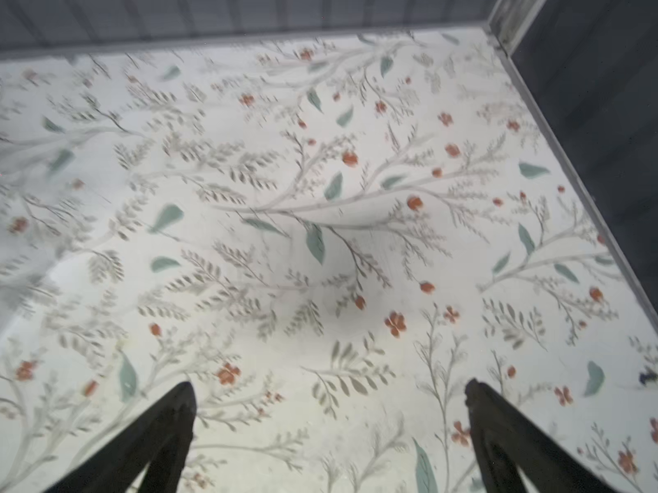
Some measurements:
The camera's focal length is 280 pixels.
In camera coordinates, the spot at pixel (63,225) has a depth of 23.6 cm.
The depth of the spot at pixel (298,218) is 24.6 cm.
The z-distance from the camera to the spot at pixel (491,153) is 27.9 cm.
